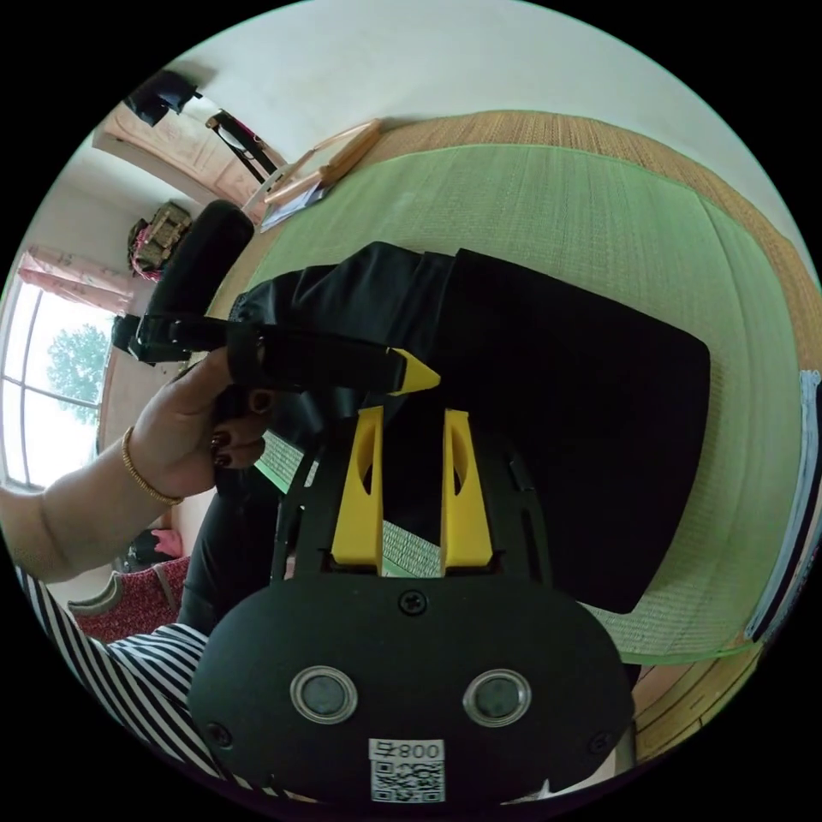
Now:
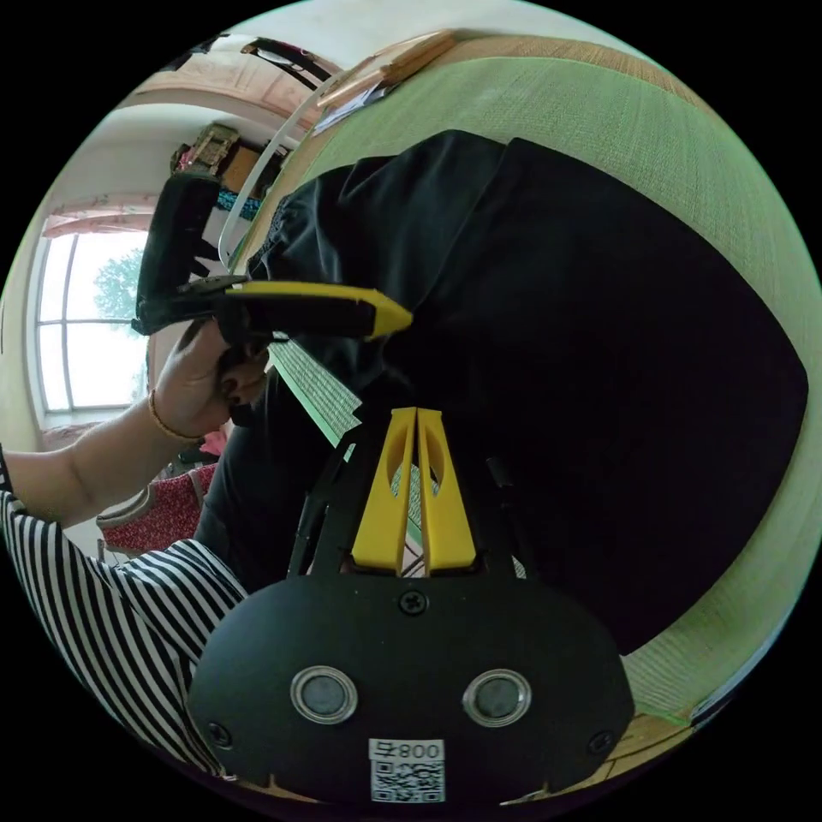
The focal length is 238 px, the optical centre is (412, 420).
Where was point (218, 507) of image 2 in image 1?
[201, 589]
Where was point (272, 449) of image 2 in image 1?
[249, 527]
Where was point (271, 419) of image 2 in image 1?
[245, 501]
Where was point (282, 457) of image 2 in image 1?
[259, 534]
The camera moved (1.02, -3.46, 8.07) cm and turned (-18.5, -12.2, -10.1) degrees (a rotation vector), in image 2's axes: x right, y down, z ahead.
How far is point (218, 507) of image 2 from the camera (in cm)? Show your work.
In image 1: (201, 589)
Lens distortion: too large to triangulate
Estimated depth: about 36.8 cm
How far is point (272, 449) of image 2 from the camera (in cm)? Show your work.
In image 1: (249, 527)
Lens distortion: too large to triangulate
Estimated depth: about 41.1 cm
